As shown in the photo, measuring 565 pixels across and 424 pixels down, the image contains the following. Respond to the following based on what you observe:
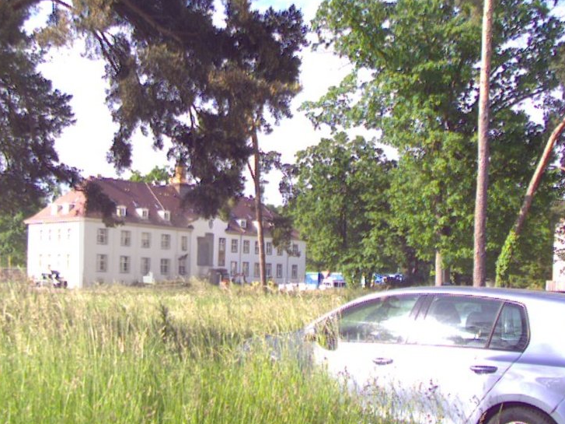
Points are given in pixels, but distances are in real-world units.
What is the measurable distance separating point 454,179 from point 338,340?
49.4 metres

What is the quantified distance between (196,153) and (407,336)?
5.41 meters

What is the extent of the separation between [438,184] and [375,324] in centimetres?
5074

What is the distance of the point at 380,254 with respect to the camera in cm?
7948

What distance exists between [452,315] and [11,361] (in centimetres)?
382

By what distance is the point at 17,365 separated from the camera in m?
3.93

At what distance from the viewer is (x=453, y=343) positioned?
624 cm

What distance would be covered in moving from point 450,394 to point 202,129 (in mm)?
6008

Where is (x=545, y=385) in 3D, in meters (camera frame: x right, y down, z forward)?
(1.89, 1.22, 5.72)

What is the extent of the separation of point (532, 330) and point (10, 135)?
9.70m

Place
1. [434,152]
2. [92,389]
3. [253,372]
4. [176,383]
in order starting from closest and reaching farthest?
[92,389]
[176,383]
[253,372]
[434,152]

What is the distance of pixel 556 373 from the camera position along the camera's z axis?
18.7 feet

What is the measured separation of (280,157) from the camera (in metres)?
65.6

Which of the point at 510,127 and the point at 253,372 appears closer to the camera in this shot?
the point at 253,372

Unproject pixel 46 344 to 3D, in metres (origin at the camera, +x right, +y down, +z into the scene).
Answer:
(-1.48, 0.79, 4.66)

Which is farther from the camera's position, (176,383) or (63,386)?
(176,383)

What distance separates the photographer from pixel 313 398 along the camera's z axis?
5381 mm

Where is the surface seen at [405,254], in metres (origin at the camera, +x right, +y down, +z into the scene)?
(12.18, 4.20, 79.60)

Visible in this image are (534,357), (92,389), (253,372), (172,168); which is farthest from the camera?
(172,168)

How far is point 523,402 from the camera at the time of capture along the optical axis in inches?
232

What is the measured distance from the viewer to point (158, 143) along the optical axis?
13.5m

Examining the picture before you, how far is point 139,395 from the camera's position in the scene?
4.78m

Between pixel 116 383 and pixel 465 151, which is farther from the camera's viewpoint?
pixel 465 151
